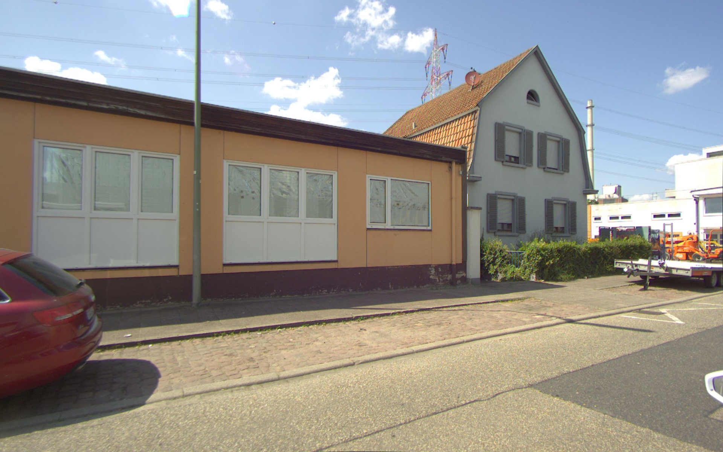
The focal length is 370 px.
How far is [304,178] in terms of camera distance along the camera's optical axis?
9081 millimetres

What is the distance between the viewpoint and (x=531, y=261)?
43.5 ft

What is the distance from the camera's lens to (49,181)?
652 cm

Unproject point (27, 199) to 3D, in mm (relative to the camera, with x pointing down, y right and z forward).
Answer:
(-488, -5747, 6326)

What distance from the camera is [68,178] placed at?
21.8 feet

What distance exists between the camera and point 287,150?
8702mm

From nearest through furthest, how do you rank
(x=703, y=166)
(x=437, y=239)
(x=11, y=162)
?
(x=11, y=162) → (x=437, y=239) → (x=703, y=166)

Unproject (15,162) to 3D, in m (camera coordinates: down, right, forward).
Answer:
(-1.06, -5.84, 6.21)

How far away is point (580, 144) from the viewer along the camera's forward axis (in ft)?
65.3

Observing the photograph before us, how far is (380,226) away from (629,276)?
32.2 feet

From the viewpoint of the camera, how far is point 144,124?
7189 millimetres

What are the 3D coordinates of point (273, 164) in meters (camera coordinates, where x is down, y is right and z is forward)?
(-1.41, -2.09, 8.55)

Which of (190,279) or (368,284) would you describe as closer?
(190,279)

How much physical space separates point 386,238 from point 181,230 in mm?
5070

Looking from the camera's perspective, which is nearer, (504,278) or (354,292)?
(354,292)

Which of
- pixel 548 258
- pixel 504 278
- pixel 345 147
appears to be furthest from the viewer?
pixel 548 258

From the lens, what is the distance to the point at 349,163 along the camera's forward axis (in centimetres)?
958

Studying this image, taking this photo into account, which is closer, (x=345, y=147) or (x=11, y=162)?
(x=11, y=162)

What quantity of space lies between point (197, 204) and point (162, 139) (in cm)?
138

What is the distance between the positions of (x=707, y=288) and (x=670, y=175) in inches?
2201

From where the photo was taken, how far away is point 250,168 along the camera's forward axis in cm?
839

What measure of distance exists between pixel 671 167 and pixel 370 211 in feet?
209

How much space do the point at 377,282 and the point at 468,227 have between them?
11.9 ft
